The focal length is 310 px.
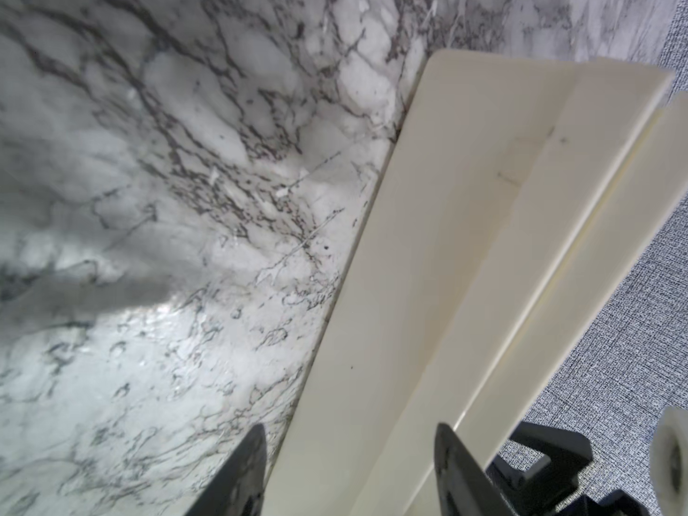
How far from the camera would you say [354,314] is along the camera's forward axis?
14.8 centimetres

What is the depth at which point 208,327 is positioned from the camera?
0.371 ft

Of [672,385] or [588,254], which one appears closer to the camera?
[588,254]

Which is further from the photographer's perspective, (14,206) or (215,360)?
(215,360)

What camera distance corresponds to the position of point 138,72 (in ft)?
0.22

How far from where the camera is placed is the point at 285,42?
86mm

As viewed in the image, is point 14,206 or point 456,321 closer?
point 14,206

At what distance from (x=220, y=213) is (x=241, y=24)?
4.6cm

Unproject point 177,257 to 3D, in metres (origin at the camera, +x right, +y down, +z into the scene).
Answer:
(-0.049, 0.000, 0.093)

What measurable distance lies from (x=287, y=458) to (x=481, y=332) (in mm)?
146

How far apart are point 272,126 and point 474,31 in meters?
0.10

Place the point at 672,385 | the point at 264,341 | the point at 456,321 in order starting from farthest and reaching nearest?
the point at 672,385 → the point at 264,341 → the point at 456,321

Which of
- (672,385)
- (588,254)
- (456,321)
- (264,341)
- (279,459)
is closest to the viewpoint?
(588,254)

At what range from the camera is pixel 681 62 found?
473mm

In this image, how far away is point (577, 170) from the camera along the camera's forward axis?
3.34 inches

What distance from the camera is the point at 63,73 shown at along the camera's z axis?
60 millimetres

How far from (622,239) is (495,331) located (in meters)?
0.04

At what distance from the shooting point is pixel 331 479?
0.16 metres

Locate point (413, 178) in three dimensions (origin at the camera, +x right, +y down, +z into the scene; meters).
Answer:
(0.027, -0.029, 0.124)

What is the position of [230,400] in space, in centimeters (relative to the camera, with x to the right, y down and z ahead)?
(-5.1, 6.0, 14.1)

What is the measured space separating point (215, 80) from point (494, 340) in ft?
0.35

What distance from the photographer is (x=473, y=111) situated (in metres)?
0.11

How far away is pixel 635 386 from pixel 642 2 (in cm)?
70.6
